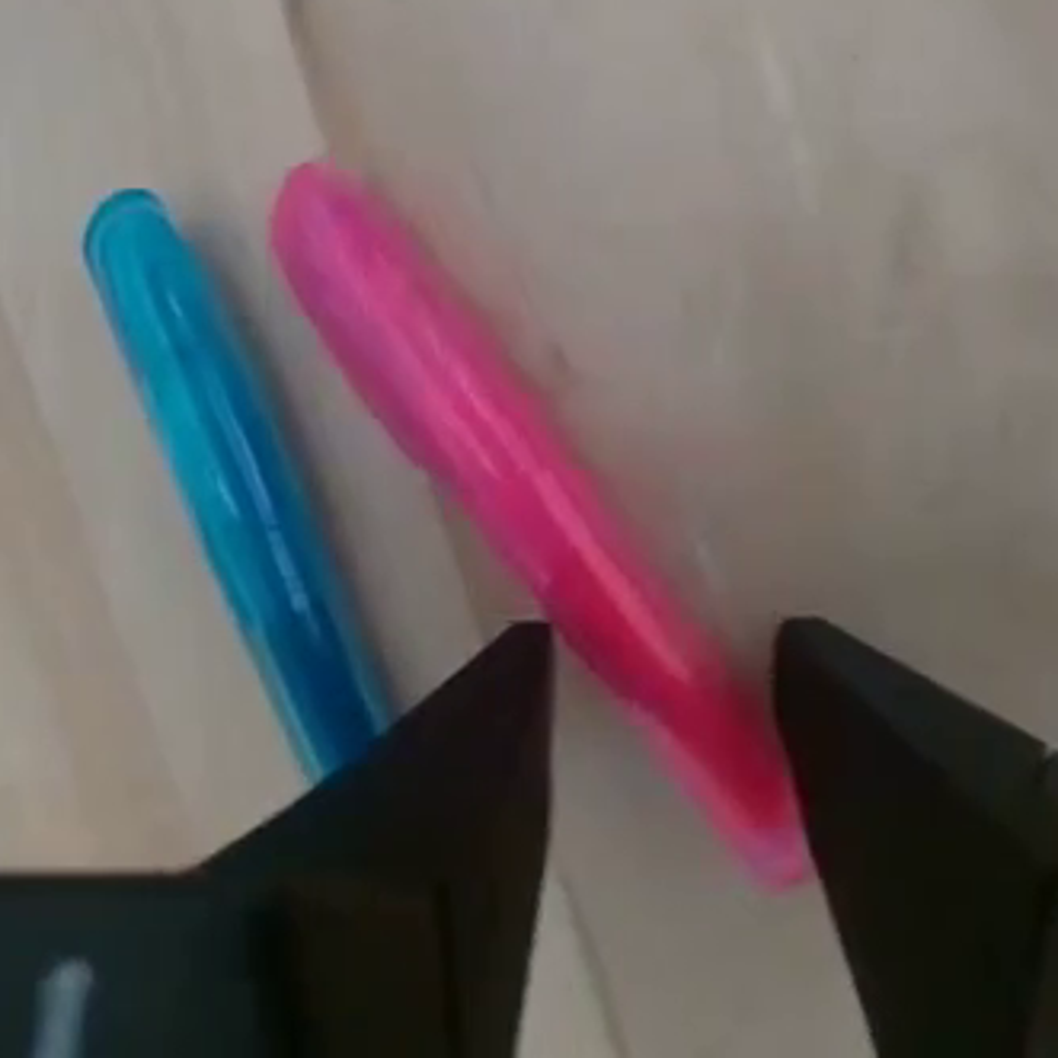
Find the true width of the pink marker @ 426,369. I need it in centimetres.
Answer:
1.1 cm.
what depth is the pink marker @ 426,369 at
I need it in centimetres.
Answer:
9.7 cm.
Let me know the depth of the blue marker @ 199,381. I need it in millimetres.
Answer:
105 mm.
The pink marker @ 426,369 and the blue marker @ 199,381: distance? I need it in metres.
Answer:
0.025 m.
